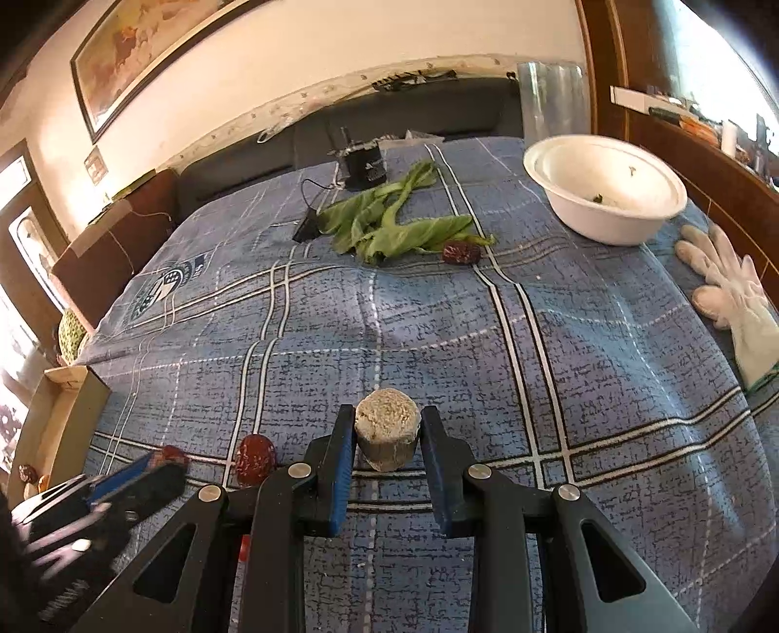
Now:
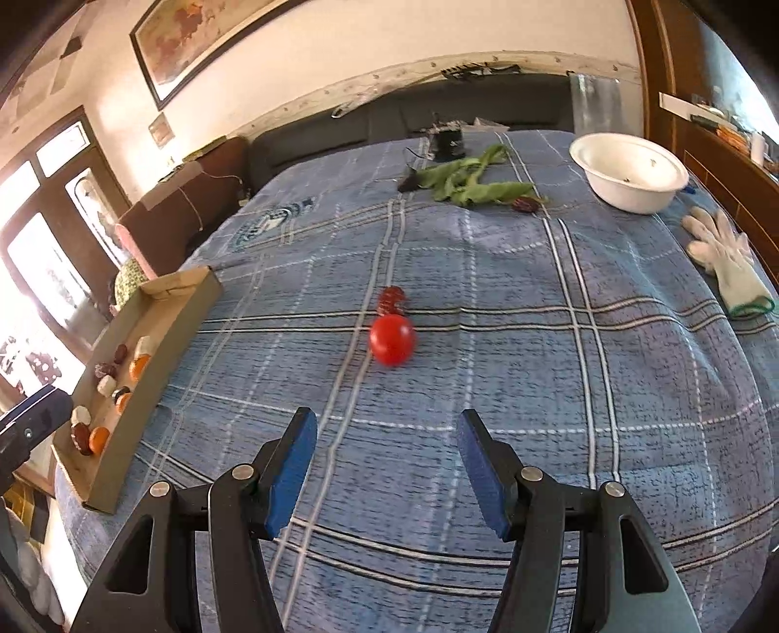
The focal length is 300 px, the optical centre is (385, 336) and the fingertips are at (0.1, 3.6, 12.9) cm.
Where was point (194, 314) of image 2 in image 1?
[81, 426]
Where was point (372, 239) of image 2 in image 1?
[249, 328]
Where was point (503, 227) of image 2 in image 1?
[425, 303]
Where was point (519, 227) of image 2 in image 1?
[451, 304]
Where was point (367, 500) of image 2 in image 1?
out of view
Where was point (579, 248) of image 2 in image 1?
[551, 340]
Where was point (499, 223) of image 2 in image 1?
[420, 294]
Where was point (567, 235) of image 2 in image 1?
[531, 314]
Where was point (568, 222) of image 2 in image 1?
[530, 285]
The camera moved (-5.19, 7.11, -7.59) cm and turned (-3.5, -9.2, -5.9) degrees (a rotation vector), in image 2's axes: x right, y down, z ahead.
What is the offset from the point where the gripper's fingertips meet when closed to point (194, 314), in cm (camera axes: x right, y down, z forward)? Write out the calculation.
Same point in image 1: (81, 426)
Lens distortion: too large to triangulate
Depth ≈ 28.1 cm
Right of the camera ≈ -20.9 cm
Down from the camera ≈ -2.3 cm
From the fingertips = (right, down, depth) − fingertips = (-20.9, -2.3, 28.1) − (0.1, 3.6, 12.9) = (-21.0, -5.9, 15.2) cm
Would closing now pinch that exact spot? no
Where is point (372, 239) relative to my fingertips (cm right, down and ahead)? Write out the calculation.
Same point in image 1: (249, 328)
Lens distortion: too large to triangulate
Depth ≈ 29.1 cm
Right of the camera ≈ -1.2 cm
Down from the camera ≈ -9.7 cm
From the fingertips = (right, down, depth) − fingertips = (-1.2, -9.7, 29.1) − (0.1, 3.6, 12.9) = (-1.3, -13.3, 16.2) cm
Would closing now pinch that exact spot? no
